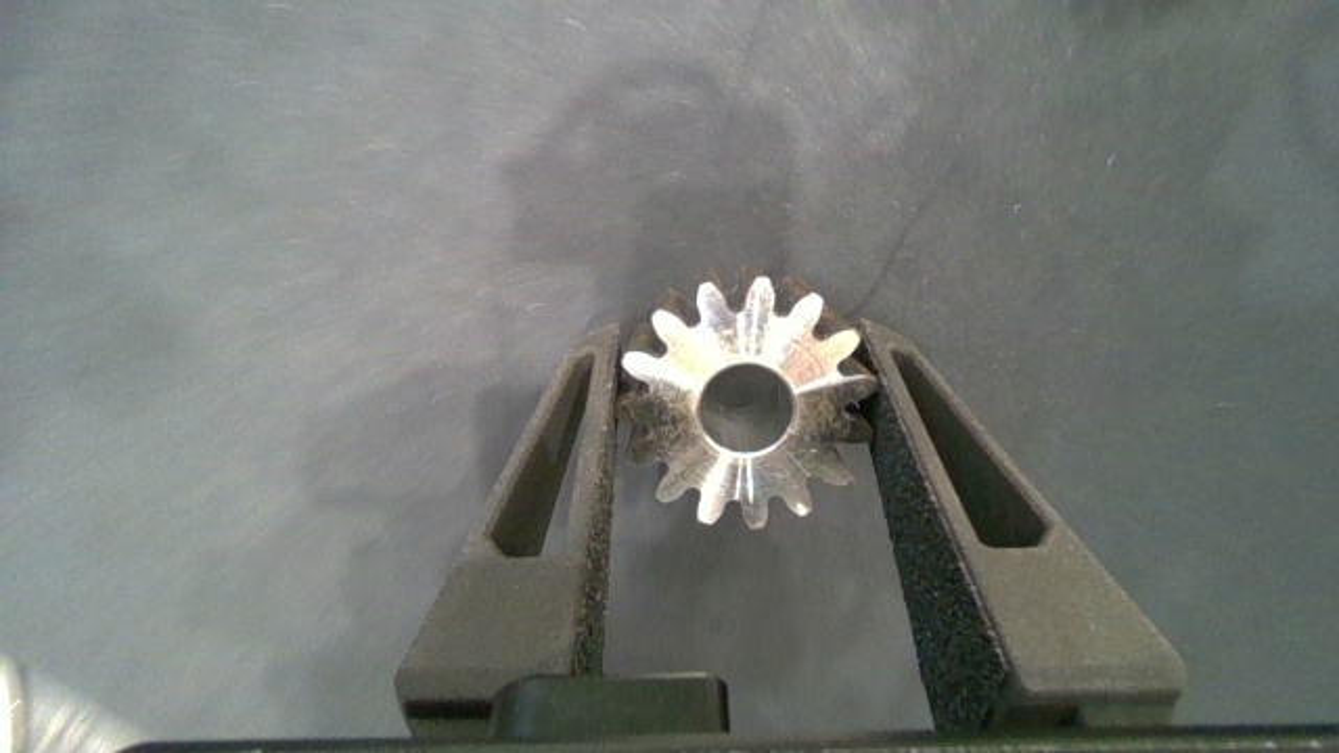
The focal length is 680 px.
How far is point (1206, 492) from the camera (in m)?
0.164
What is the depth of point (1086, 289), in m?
0.150
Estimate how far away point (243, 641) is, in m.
0.181
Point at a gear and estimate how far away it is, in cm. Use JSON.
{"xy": [737, 408], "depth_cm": 11.3}
